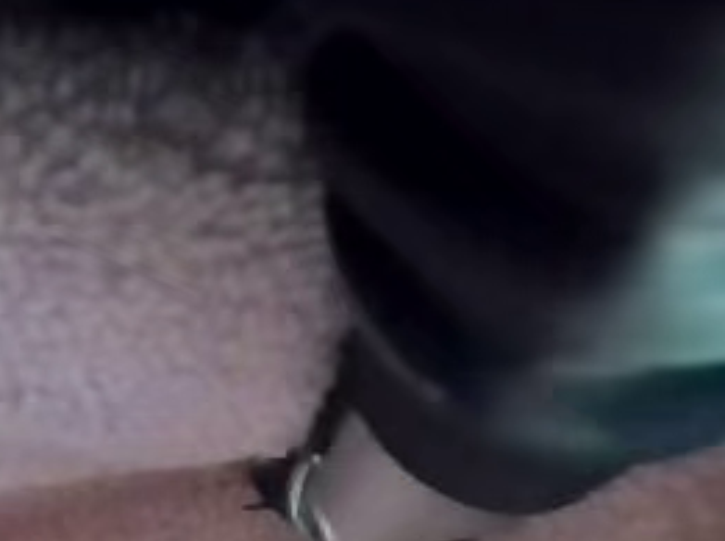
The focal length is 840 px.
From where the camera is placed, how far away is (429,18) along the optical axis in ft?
0.214

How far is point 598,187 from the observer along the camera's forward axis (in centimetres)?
6.5

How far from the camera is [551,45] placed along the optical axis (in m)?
0.061

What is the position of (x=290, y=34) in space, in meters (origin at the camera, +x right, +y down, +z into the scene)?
(-0.007, -0.022, 0.084)

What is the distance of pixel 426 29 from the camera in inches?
2.59

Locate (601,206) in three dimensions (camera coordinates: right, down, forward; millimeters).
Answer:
(17, -4, 66)

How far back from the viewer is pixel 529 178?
0.068 m

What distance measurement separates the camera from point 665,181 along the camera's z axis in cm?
6.5

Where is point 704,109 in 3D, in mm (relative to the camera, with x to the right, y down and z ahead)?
(22, -10, 61)

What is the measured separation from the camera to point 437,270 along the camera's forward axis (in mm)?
75

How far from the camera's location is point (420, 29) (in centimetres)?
6.6

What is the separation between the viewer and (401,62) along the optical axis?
7.0 cm
